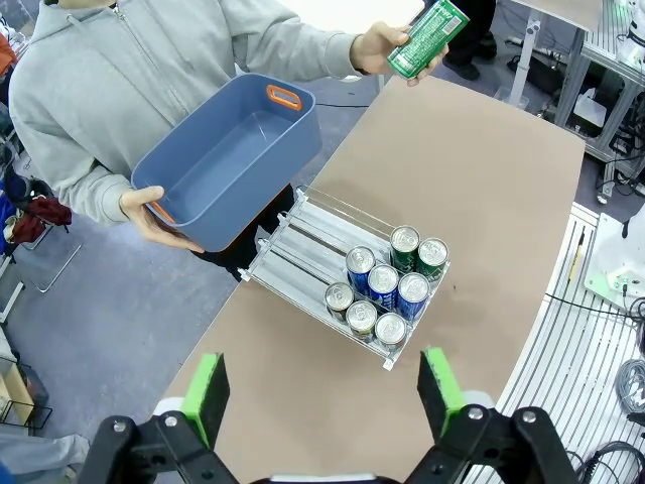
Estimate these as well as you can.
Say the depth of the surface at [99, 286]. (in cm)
191
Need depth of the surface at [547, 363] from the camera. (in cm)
72
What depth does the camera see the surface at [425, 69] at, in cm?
49
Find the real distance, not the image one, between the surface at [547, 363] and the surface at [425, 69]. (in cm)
70
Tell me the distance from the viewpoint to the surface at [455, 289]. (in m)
0.70
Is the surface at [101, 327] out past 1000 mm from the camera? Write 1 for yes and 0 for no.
1
